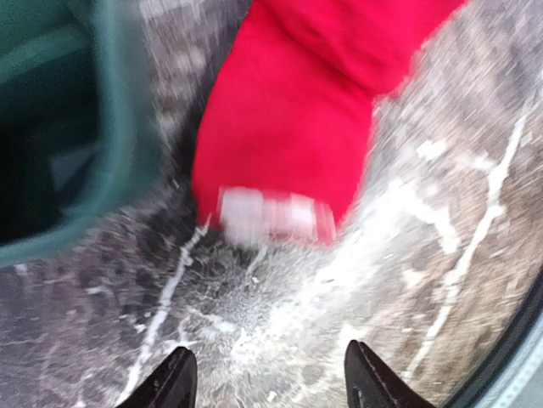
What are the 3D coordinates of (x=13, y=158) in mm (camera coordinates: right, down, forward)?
(-149, -27, 126)

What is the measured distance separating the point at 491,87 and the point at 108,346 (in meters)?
0.320

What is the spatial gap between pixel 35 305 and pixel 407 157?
0.244 m

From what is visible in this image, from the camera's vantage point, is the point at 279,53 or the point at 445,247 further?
the point at 445,247

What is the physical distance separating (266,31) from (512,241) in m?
0.232

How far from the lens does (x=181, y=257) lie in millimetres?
144

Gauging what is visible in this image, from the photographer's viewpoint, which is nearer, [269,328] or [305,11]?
[305,11]

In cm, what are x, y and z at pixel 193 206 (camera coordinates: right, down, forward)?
(-3.5, 0.1, 14.4)

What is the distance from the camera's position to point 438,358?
16.9cm

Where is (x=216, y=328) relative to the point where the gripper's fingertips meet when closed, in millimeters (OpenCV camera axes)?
(-28, 15, 57)

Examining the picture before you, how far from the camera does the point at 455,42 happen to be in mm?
159

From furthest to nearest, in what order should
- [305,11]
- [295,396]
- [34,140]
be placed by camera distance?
[295,396] > [34,140] > [305,11]

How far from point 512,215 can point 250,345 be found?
21.7cm

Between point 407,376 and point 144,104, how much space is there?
0.242 meters

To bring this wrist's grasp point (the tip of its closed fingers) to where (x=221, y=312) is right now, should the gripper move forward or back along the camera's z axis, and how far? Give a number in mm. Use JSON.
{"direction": "forward", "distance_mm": 57}

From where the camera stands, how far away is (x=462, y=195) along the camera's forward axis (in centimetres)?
16.4

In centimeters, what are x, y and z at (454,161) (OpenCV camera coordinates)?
(12.4, -2.8, 16.2)

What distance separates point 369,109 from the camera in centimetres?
13.4

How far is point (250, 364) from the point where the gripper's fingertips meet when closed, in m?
0.073

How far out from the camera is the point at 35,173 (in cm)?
13.0

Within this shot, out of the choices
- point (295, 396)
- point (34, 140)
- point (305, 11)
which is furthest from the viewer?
point (295, 396)

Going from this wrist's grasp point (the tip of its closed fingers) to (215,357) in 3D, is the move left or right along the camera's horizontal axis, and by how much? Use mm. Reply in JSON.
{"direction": "left", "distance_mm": 30}

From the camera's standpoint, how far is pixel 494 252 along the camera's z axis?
6.73 inches

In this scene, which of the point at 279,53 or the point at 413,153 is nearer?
the point at 279,53

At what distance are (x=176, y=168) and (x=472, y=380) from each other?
286 millimetres

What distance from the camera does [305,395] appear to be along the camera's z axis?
157mm

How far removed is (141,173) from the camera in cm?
13.9
